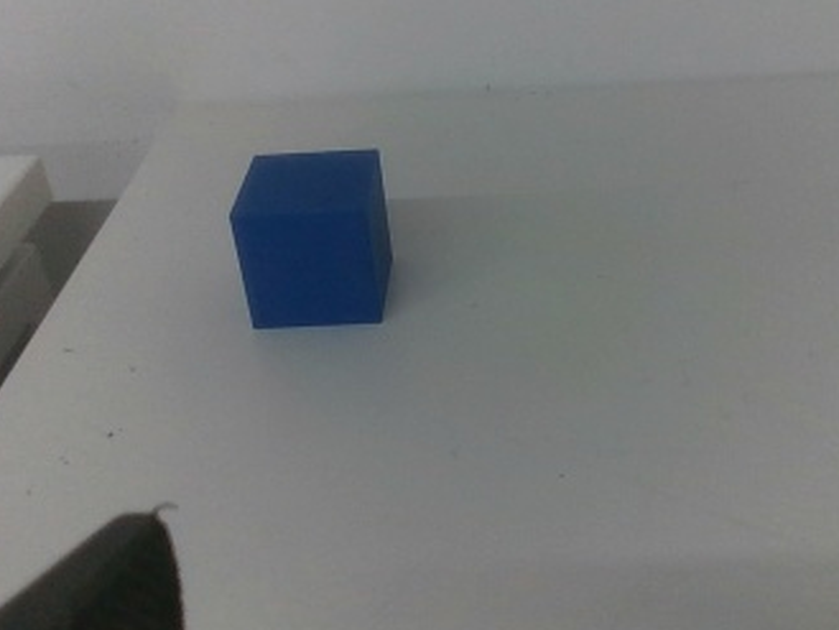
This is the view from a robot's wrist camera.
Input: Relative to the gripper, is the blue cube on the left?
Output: Yes.
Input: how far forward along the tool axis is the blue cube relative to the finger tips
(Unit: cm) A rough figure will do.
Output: About 29 cm.
